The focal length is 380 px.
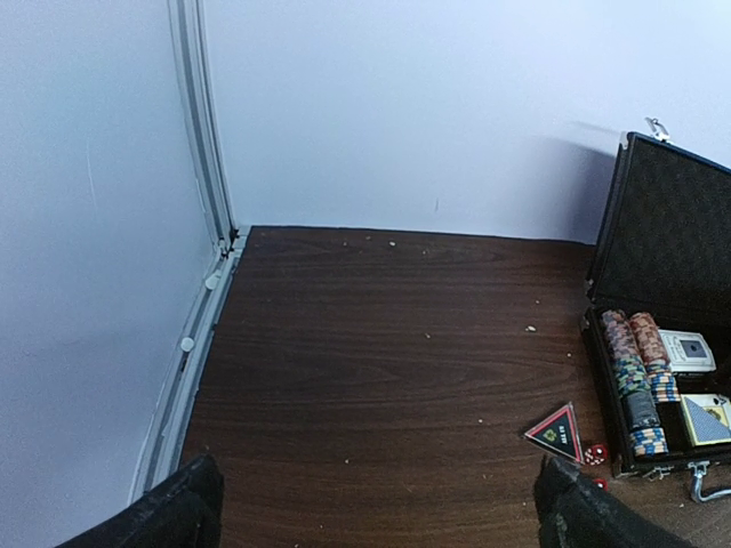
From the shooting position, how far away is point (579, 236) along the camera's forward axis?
55.5 centimetres

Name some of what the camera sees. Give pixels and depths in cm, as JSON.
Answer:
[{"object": "case", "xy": [668, 230], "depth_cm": 37.2}]

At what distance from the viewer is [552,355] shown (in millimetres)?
397

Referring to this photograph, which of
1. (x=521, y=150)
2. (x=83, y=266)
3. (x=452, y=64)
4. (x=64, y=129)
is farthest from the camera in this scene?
(x=521, y=150)

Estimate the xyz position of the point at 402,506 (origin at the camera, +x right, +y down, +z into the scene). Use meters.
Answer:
(0.022, 0.182, 0.281)

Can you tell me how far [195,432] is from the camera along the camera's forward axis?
12.30 inches

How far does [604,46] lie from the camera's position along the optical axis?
356mm

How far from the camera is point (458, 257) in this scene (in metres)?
0.508

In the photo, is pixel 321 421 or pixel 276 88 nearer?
pixel 321 421

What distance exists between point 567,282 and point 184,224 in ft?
1.679

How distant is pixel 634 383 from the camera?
1.062ft

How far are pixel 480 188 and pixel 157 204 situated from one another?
16.25 inches

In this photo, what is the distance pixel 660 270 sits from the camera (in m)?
0.395

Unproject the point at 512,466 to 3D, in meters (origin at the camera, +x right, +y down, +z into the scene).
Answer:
(0.124, 0.164, 0.307)

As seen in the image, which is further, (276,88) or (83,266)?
(276,88)

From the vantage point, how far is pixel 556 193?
20.06 inches

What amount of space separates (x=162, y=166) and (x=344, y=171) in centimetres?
23.3

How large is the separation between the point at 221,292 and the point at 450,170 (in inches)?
13.33
